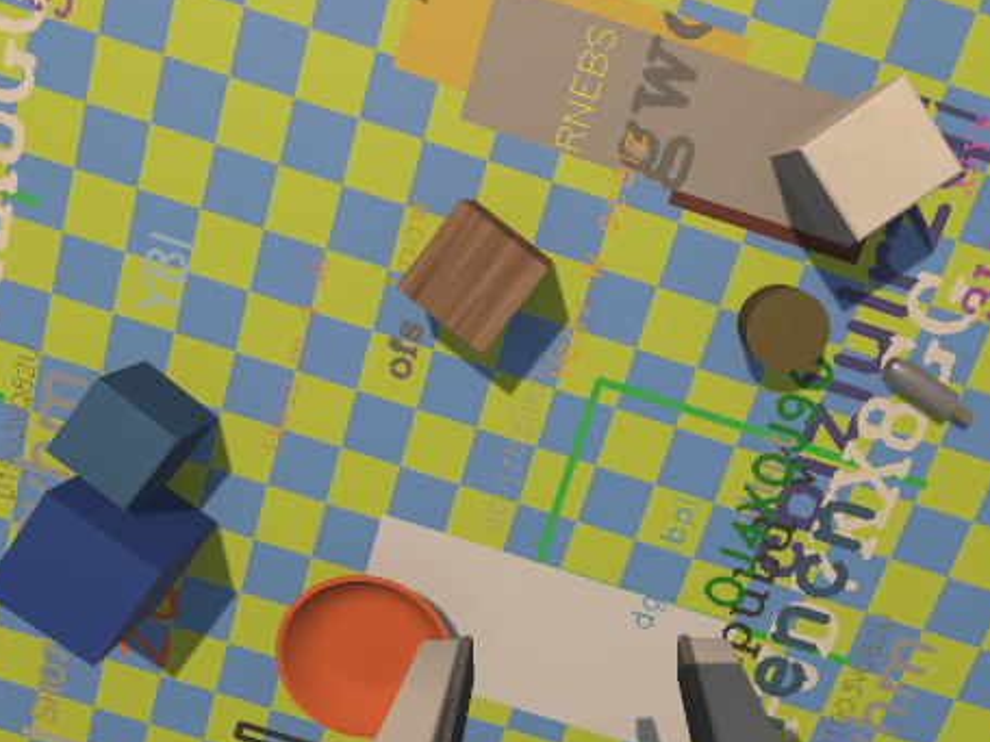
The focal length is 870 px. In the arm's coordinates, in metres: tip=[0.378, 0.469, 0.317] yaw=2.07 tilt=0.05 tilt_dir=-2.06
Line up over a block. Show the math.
Block: at (474, 274)
Spot straight below the gripper: (587, 355)
Gap right in the picture ~ -0.042 m
Gap up in the picture ~ 0.039 m
Picture right, in the arm's axes = (cos(yaw), sin(yaw)) = (cos(2.07), sin(2.07)) = (-0.479, 0.878)
Picture up, in the arm's axes = (-sin(yaw), cos(yaw)) = (-0.878, -0.479)
Move = gap right * picture right + gap up * picture up = -0.042 * (-0.479, 0.878) + 0.039 * (-0.878, -0.479) = (-0.014, -0.056) m
New position = tip + move = (0.378, 0.469) + (-0.014, -0.056) = (0.364, 0.413) m
Distance to move = sqrt((-0.014)**2 + (-0.056)**2) = 0.058 m
Lined up to begin with (within 0.02 m)? 0.058 >= 0.02, so no
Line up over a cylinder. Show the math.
Cylinder: at (784, 326)
Spot straight below the gripper: (587, 355)
Gap right in the picture ~ 0.077 m
Gap up in the picture ~ 0.015 m
Picture right, in the arm's axes = (cos(yaw), sin(yaw)) = (cos(2.07), sin(2.07)) = (-0.479, 0.878)
Picture up, in the arm's axes = (-sin(yaw), cos(yaw)) = (-0.878, -0.479)
Move = gap right * picture right + gap up * picture up = 0.077 * (-0.479, 0.878) + 0.015 * (-0.878, -0.479) = (-0.050, 0.060) m
New position = tip + move = (0.378, 0.469) + (-0.050, 0.060) = (0.328, 0.529) m
Distance to move = sqrt((-0.050)**2 + 0.060**2) = 0.078 m
Lined up to begin with (within 0.02 m)? 0.078 >= 0.02, so no
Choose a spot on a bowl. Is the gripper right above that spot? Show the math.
Bowl: at (352, 649)
Spot straight below the gripper: (587, 355)
Gap right in the picture ~ -0.110 m
Gap up in the picture ~ -0.135 m
Picture right, in the arm's axes = (cos(yaw), sin(yaw)) = (cos(2.07), sin(2.07)) = (-0.479, 0.878)
Picture up, in the arm's axes = (-sin(yaw), cos(yaw)) = (-0.878, -0.479)
Move = gap right * picture right + gap up * picture up = -0.110 * (-0.479, 0.878) + (-0.135) * (-0.878, -0.479) = (0.171, -0.032) m
New position = tip + move = (0.378, 0.469) + (0.171, -0.032) = (0.549, 0.437) m
Distance to move = sqrt(0.171**2 + (-0.032)**2) = 0.174 m
Lined up (within 0.02 m)? 0.174 >= 0.02, so no
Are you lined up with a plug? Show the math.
Plug: at (925, 389)
Spot straight below the gripper: (587, 355)
Gap right in the picture ~ 0.137 m
Gap up in the picture ~ -0.013 m
Picture right, in the arm's axes = (cos(yaw), sin(yaw)) = (cos(2.07), sin(2.07)) = (-0.479, 0.878)
Picture up, in the arm's axes = (-sin(yaw), cos(yaw)) = (-0.878, -0.479)
Move = gap right * picture right + gap up * picture up = 0.137 * (-0.479, 0.878) + (-0.013) * (-0.878, -0.479) = (-0.054, 0.127) m
New position = tip + move = (0.378, 0.469) + (-0.054, 0.127) = (0.324, 0.596) m
Distance to move = sqrt((-0.054)**2 + 0.127**2) = 0.138 m
Lined up (within 0.02 m)? 0.138 >= 0.02, so no
